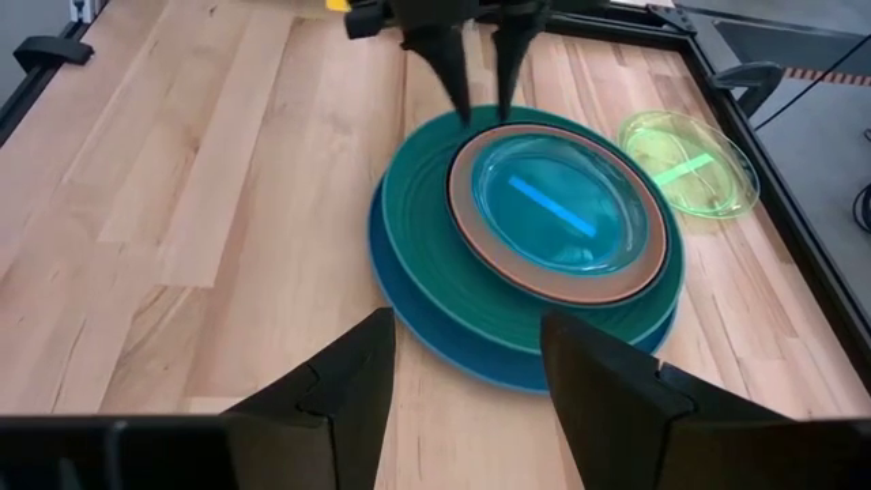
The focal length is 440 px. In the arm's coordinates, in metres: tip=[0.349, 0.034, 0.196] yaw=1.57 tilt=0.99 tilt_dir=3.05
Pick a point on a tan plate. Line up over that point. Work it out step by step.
Tan plate: at (470, 218)
Spot straight below the gripper: (401, 467)
Offset right in the picture ≈ 0.041 m
Offset up in the picture ≈ 0.166 m
Picture right, in the arm's axes = (cos(yaw), sin(yaw)) = (cos(1.57), sin(1.57)) = (0.001, 1.000)
Picture up, in the arm's axes = (-sin(yaw), cos(yaw)) = (-1.000, 0.001)
Move = offset right · picture right + offset up · picture up = 0.041 · (0.001, 1.000) + 0.166 · (-1.000, 0.001) = (-0.166, 0.041) m
New position = tip + move = (0.349, 0.034) + (-0.166, 0.041) = (0.183, 0.075) m
Length of the move = √((-0.166)² + 0.041²) = 0.171 m
Lined up before moving (within 0.02 m)? 0.171 ≥ 0.02, so no
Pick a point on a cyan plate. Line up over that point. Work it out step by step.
Cyan plate: at (565, 204)
Spot straight below the gripper: (401, 467)
Offset right in the picture ≈ 0.131 m
Offset up in the picture ≈ 0.205 m
Picture right, in the arm's axes = (cos(yaw), sin(yaw)) = (cos(1.57), sin(1.57)) = (0.001, 1.000)
Picture up, in the arm's axes = (-sin(yaw), cos(yaw)) = (-1.000, 0.001)
Move = offset right · picture right + offset up · picture up = 0.131 · (0.001, 1.000) + 0.205 · (-1.000, 0.001) = (-0.205, 0.131) m
New position = tip + move = (0.349, 0.034) + (-0.205, 0.131) = (0.144, 0.165) m
Length of the move = √((-0.205)² + 0.131²) = 0.243 m
Lined up before moving (within 0.02 m)? 0.243 ≥ 0.02, so no
